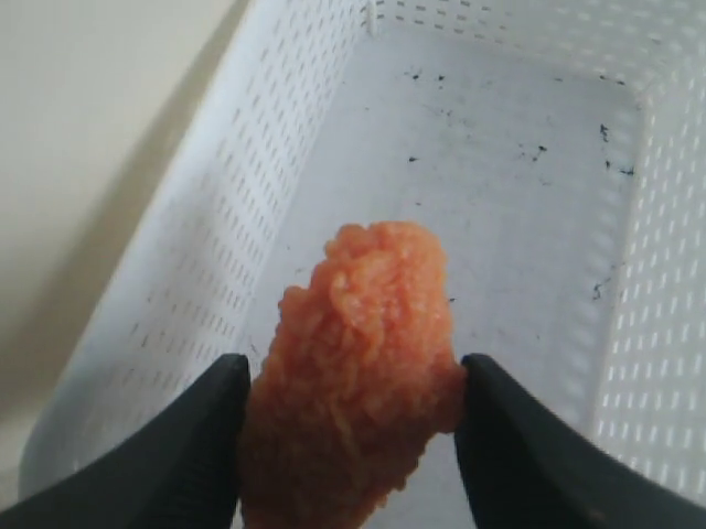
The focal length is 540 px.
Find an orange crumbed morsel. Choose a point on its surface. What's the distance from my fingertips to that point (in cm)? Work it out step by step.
Where the fingertips would meet: pixel (358, 395), depth ≈ 12.0 cm
Orange crumbed morsel: pixel (354, 319), depth ≈ 9.8 cm
Forward = object depth − fingertip depth = 9.8 − 12.0 = -2.2 cm
Right of the fingertips ≈ -0.1 cm
Down from the fingertips ≈ -2.0 cm
Straight-line distance = √(forward² + right² + down²) = √((-2.2)² + (-0.1)² + (-2.0)²) = 3.0 cm
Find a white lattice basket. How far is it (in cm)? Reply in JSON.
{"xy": [531, 142], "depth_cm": 22.2}
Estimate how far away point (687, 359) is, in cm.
15.8
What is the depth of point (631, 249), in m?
0.206
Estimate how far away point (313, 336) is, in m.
0.099
